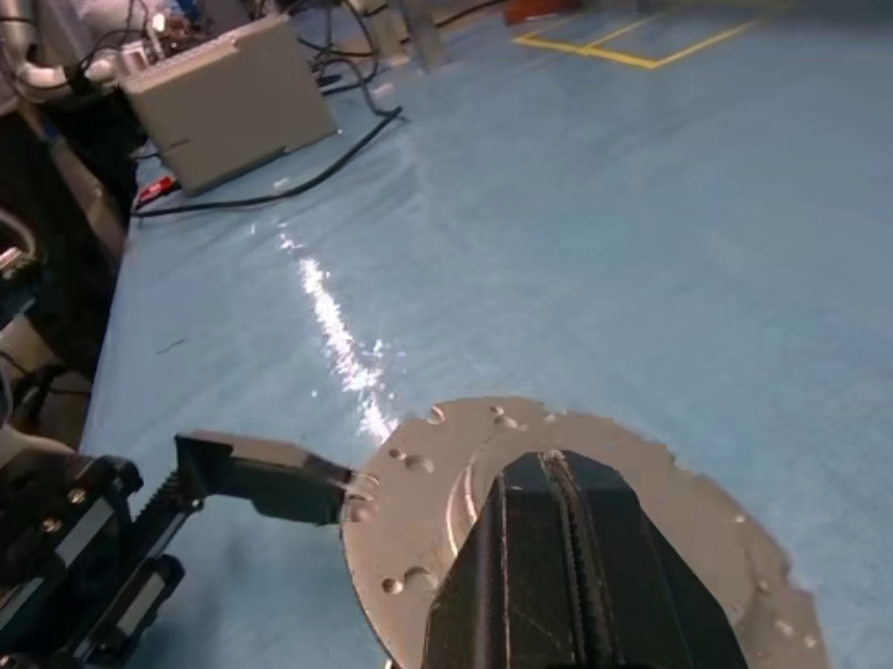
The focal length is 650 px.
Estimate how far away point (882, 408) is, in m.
0.206
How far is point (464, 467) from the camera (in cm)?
12.0
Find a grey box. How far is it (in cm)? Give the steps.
Position in the image: (209, 88)
Edges: (153, 138), (309, 69)
Size in the image = √((309 - 153)² + (138 - 69)²) = 171 px
Physical size ≈ 15.1 cm
Depth = focal length × physical size / size in the image = 650 × 15.1 / 171 = 57.4 cm
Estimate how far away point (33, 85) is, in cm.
100.8
